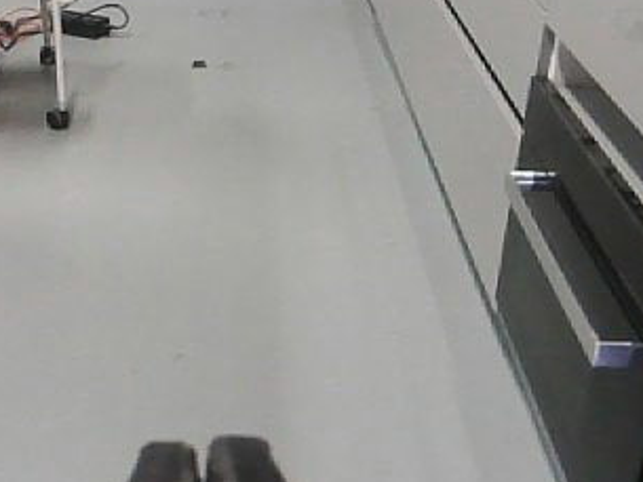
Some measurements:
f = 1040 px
How far away does the spot at x=376, y=382 sit from the point where this was shot, in centimeters?

Estimated at 169 cm.

How far is the spot at x=275, y=445 from me, looking through this camera, in centimeters?

153 cm from the camera.

How far is it from the spot at x=232, y=236 over to the spot at x=376, y=382, in centimeters?

My estimate is 55 cm.

The spot at x=327, y=22 — depth, in centimeters?

It's about 351 cm away.

